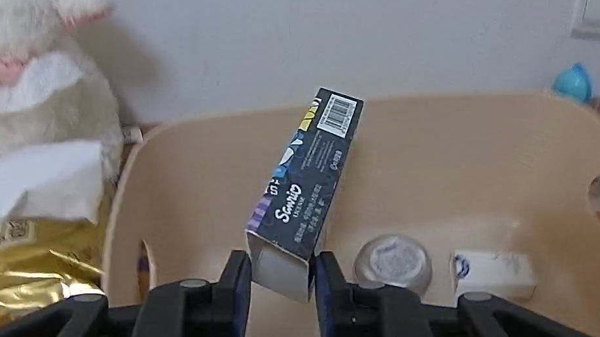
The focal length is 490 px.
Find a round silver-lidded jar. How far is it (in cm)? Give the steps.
Position in the image: (392, 265)
Endpoints: (356, 256), (432, 269)
Size in pixels = √((432 - 356)² + (269 - 256)²) = 77 px
True size ≈ 5.3 cm
Depth = focal length · true size / size in pixels = 490 · 5.3 / 77 = 33.7 cm
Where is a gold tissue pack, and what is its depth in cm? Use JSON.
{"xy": [15, 275], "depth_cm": 24.7}
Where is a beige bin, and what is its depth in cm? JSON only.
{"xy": [465, 137], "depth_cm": 31.9}
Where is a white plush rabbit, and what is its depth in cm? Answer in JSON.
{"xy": [22, 60], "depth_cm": 32.7}
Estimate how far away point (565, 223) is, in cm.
31.6
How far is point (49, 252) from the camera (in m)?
0.26
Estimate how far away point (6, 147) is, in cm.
33.4
